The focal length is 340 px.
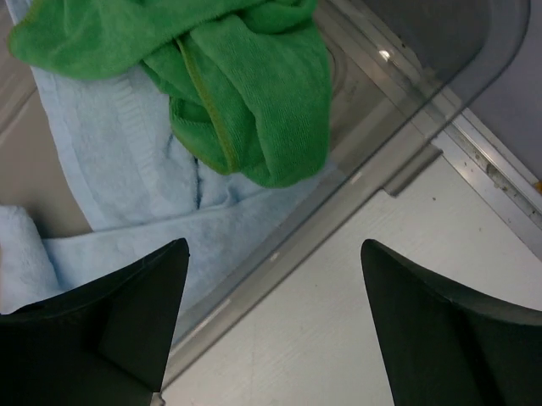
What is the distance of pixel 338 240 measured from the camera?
27.4 cm

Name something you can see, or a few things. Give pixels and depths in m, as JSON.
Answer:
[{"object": "tub", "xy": [355, 181], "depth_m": 0.267}, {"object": "green towel", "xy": [245, 92], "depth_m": 0.187}, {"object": "blue towel", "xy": [109, 160], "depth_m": 0.275}]

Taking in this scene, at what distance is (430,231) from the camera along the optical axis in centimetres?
26.7

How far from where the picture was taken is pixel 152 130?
0.870 feet

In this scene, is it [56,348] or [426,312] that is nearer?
[56,348]

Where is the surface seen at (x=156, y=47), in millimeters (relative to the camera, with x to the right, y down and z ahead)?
(-71, -97, 209)

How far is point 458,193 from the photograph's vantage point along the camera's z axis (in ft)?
0.860

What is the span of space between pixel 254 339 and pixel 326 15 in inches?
10.65

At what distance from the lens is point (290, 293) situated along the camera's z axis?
0.926ft

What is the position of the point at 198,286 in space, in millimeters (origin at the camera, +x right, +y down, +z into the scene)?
(-52, 59, 238)

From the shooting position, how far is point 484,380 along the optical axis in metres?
0.063

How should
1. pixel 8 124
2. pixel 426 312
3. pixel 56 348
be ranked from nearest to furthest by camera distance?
1. pixel 56 348
2. pixel 426 312
3. pixel 8 124

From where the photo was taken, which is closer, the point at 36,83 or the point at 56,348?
the point at 56,348

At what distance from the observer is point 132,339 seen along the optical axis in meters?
0.094

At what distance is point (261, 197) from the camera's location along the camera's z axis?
0.781ft

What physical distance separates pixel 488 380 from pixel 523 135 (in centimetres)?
25.0

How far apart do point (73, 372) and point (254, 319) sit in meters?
0.231

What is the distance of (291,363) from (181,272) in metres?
0.194
